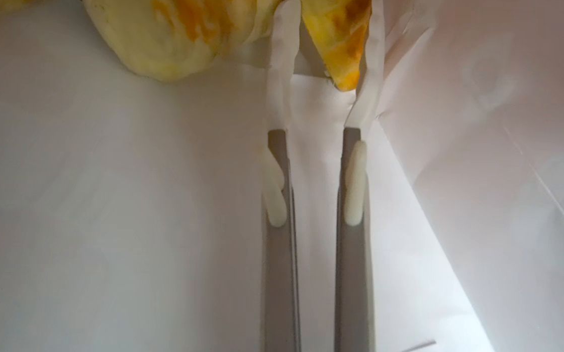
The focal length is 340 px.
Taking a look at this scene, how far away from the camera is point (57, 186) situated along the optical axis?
14.0 cm

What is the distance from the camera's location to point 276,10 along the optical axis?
16.3 centimetres

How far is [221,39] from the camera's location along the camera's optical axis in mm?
165

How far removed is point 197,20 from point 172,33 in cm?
1.2

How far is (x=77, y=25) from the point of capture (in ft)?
0.553

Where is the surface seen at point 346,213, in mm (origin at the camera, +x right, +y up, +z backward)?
(20, -11, -101)

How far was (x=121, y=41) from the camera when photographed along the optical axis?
0.154 m

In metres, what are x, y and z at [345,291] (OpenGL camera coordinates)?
(0.018, -0.030, -0.090)

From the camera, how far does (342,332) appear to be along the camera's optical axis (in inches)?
3.35

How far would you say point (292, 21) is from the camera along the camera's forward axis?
161 millimetres

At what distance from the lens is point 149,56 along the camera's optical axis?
0.156 metres

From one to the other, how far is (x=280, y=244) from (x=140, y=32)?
0.106m

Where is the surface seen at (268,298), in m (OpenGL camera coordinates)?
(-0.003, -0.031, -0.090)

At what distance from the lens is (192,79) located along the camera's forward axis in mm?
197
